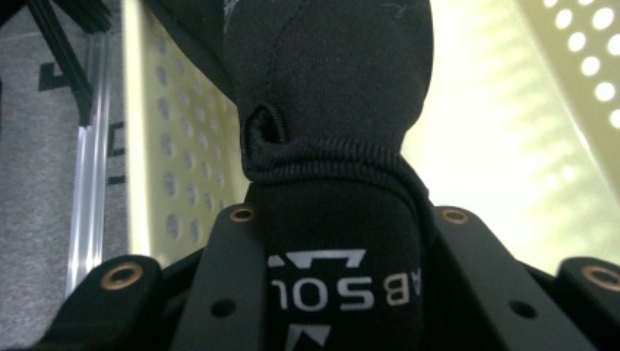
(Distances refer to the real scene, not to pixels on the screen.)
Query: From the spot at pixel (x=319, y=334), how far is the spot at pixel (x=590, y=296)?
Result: 2.0 inches
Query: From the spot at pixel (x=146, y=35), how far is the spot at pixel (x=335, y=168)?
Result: 4.2 inches
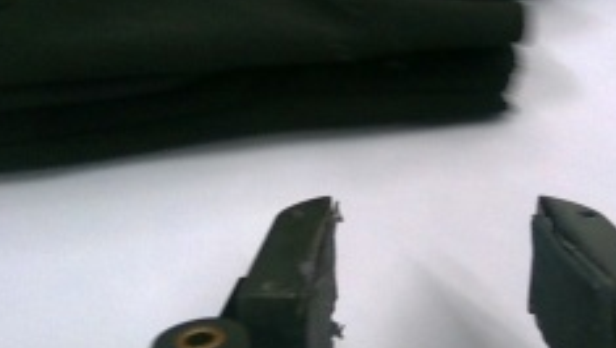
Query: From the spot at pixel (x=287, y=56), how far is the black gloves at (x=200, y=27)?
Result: 0.9 inches
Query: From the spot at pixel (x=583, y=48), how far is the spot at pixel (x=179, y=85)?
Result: 4.8 inches
